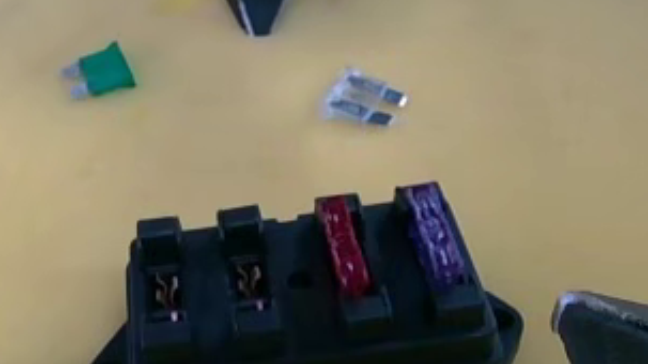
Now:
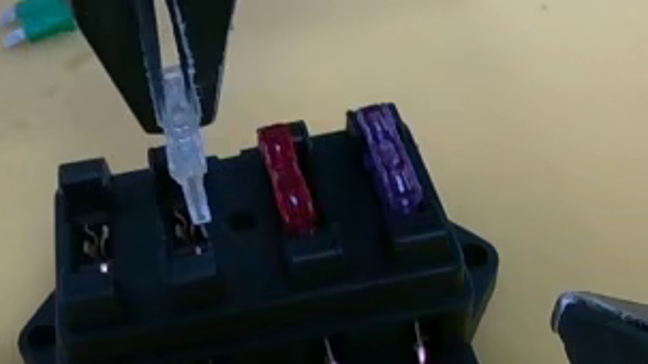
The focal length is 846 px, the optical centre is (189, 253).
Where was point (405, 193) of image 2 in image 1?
[448, 266]
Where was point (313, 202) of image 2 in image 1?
[366, 268]
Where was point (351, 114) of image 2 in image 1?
[400, 190]
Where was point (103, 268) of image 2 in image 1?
[173, 316]
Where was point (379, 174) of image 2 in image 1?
[425, 246]
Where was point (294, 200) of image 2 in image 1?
[350, 265]
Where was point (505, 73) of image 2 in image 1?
[532, 151]
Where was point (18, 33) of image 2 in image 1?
[81, 87]
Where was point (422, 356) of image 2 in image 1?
out of view
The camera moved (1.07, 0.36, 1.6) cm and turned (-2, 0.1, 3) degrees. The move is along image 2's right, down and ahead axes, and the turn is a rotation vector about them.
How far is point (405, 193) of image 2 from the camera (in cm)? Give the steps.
Same point in image 1: (448, 266)
Lens distortion: small
Without the rotation = (448, 266) rotated by (2, -0.1, -3) degrees = (446, 223)
Shift in x = 446 - 405 = 41 px
Pixels from centre = 446 - 189 = 257 px
Depth = (focal length * move right - pixels from centre * move ahead) / shift = (846 * 1.07 - 257 * 1.6) / 41 = (905.22 - 411.2) / 41 = 494.02 / 41 = 12.0 cm
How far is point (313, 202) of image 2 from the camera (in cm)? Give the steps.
Same point in image 1: (366, 268)
Lens distortion: small
Without the rotation = (366, 268) rotated by (2, -0.1, -3) degrees = (364, 229)
Shift in x = 364 - 313 = 51 px
Pixels from centre = 364 - 189 = 175 px
Depth = (focal length * move right - pixels from centre * move ahead) / shift = (846 * 1.07 - 175 * 1.6) / 51 = (905.22 - 280) / 51 = 625.22 / 51 = 12.3 cm
